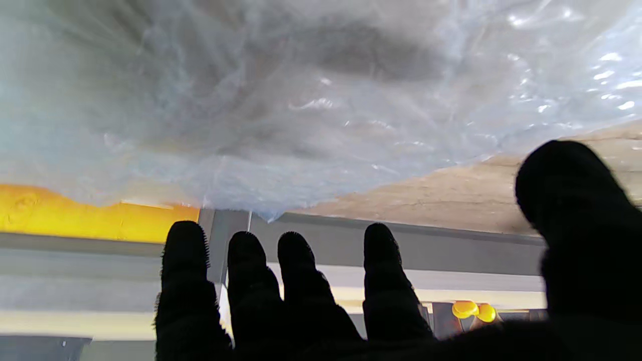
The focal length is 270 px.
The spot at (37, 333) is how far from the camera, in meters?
~0.312 m
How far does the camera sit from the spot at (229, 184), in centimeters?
~30.7 cm
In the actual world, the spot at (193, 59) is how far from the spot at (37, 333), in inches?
~16.0 in
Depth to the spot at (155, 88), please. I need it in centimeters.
~14.1 cm
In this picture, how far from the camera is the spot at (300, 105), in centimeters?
~15.2 cm
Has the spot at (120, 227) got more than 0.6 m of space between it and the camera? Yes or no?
no
